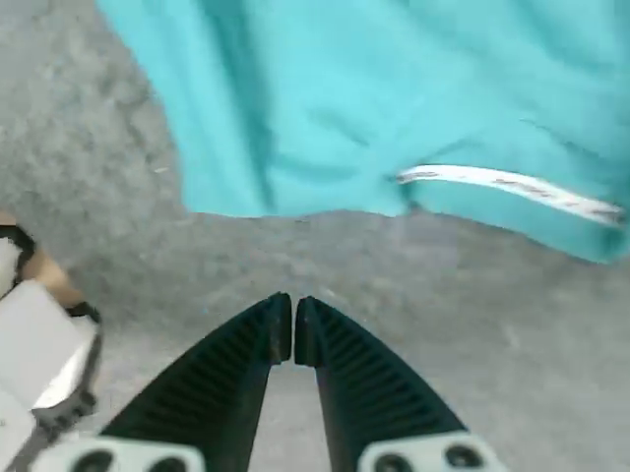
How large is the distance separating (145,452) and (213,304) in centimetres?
16.6

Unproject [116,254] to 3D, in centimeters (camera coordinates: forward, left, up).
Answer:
(22.5, 10.4, -0.9)

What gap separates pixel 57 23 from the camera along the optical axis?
178 mm

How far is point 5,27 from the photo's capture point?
0.179m

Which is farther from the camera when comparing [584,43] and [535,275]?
[535,275]

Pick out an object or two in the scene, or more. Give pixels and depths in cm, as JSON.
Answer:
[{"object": "white label", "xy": [512, 190], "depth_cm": 20.3}]

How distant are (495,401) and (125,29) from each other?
0.268 meters

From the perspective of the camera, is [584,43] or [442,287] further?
[442,287]

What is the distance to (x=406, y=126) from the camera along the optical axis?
0.629ft

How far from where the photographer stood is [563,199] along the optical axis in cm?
20.5

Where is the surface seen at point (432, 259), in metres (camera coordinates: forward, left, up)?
(0.221, -0.055, -0.011)

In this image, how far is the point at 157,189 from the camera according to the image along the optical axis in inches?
8.22

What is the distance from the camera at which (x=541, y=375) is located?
0.252 meters

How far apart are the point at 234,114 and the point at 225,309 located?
104 millimetres

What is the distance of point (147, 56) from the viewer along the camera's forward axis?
18.2cm

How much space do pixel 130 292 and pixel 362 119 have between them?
0.491 ft

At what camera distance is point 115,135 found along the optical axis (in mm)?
198

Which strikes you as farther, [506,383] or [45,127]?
[506,383]
